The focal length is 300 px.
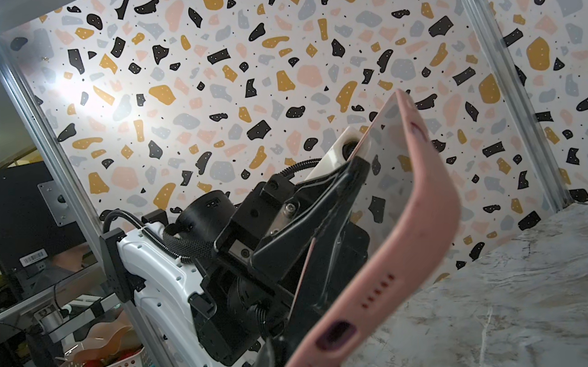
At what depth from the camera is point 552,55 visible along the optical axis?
0.63 metres

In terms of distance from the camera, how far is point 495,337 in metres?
0.46

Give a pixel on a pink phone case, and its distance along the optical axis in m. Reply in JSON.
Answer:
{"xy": [398, 258], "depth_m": 0.058}

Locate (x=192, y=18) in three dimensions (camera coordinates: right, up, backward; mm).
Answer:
(-248, 377, -749)

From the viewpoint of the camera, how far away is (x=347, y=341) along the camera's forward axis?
7.1cm

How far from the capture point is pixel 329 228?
0.14m

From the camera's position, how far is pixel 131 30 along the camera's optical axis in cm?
73.9

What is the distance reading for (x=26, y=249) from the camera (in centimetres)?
71.6

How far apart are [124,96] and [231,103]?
0.835ft

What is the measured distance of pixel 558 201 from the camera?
72.6 cm

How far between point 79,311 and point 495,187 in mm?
1074

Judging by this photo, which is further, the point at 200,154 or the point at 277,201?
the point at 200,154

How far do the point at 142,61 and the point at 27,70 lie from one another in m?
0.25

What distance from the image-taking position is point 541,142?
72.4cm

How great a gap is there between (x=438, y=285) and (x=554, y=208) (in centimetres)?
36.7

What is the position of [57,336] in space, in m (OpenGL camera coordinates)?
(-0.558, -0.338, -0.715)

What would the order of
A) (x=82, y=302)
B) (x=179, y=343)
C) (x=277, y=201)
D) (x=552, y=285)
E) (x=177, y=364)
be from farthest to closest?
(x=82, y=302) > (x=177, y=364) > (x=552, y=285) > (x=179, y=343) > (x=277, y=201)

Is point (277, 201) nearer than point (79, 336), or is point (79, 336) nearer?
point (277, 201)
